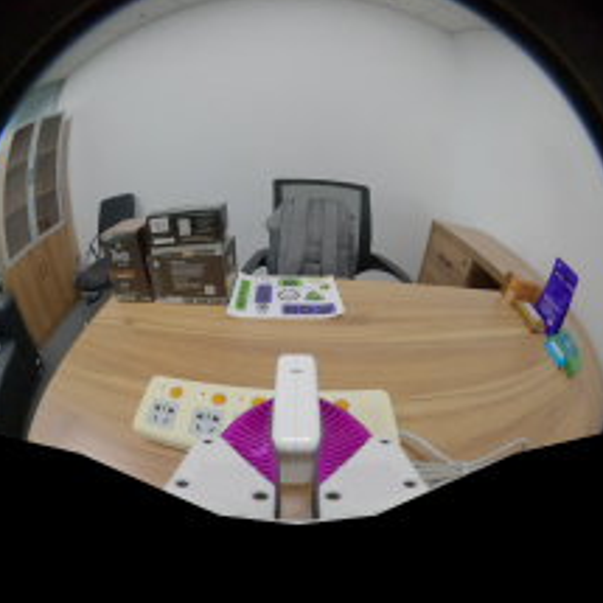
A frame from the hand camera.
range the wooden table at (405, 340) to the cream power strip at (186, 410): 13 in
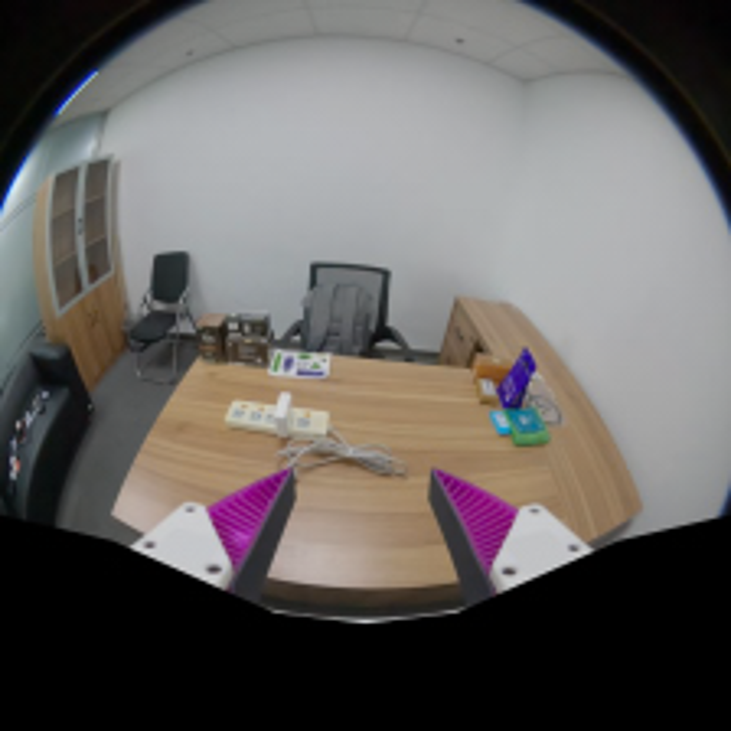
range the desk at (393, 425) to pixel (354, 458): 6 in
